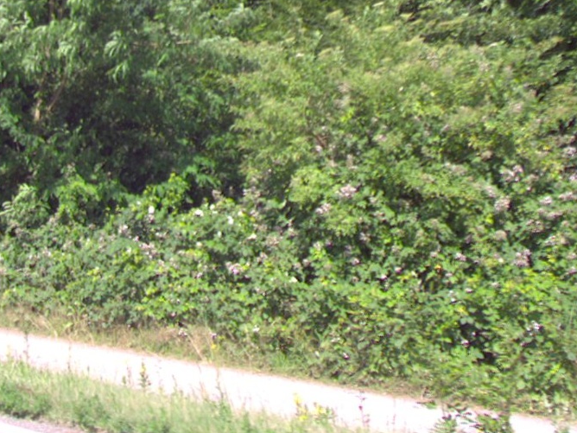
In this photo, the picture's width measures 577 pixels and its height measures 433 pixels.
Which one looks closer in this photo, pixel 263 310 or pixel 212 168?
pixel 263 310

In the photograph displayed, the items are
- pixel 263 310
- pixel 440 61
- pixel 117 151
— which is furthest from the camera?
pixel 117 151

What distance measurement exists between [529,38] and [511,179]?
11.2ft

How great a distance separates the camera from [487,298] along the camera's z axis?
11.1m

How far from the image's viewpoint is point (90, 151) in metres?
16.5

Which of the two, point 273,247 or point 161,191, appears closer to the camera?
point 273,247

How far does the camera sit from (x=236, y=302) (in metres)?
12.1

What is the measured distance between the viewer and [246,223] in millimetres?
12482

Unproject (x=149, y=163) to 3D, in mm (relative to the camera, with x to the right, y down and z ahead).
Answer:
(-2695, -981, 16587)

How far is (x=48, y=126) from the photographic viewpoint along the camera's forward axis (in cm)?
1623

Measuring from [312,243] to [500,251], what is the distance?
2.41 meters

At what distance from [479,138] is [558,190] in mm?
1595

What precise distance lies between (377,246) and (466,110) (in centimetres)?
222

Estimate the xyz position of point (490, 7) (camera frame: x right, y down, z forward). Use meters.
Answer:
(3.40, -3.56, 16.02)

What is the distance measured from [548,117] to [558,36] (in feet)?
8.92

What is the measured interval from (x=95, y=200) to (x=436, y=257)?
6559mm

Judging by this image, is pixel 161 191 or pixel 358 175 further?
pixel 161 191

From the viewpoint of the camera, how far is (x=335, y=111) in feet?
44.9

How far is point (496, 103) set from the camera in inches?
518

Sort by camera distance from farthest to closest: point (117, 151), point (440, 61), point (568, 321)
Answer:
1. point (117, 151)
2. point (440, 61)
3. point (568, 321)

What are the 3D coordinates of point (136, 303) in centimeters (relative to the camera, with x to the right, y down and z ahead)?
(-223, 126, 1257)

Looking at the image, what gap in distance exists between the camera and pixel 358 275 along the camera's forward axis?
41.0 ft

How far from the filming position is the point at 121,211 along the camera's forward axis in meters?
16.0
